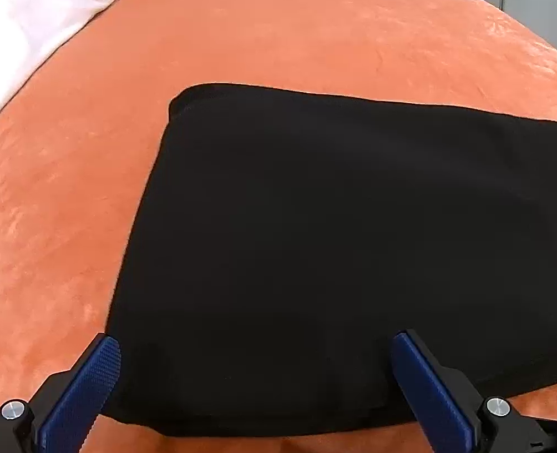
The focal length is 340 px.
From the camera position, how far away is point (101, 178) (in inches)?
10.13

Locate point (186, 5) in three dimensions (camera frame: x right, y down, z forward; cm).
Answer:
(-20.2, -51.2, 65.4)

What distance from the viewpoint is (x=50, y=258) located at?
0.670 ft

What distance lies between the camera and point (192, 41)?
0.456 metres

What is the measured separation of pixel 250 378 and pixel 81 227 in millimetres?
177

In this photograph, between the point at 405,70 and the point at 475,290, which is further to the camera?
the point at 405,70

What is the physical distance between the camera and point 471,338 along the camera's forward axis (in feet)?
0.384

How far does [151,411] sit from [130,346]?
0.028 m

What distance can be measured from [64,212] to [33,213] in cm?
3.9

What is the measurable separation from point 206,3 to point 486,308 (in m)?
0.775

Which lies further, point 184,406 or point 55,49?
point 55,49

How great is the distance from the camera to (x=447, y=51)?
0.394 meters

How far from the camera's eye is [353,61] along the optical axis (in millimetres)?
366

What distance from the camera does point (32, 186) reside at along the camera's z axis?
0.865ft

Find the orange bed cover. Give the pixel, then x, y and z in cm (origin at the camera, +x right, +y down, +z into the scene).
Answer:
[310,23], at (5.5, -31.8, 47.3)

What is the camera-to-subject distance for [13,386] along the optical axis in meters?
0.142

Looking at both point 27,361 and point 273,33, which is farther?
point 273,33

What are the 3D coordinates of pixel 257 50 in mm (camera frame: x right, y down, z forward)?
(-25, -228, 406)

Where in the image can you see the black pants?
(366, 246)
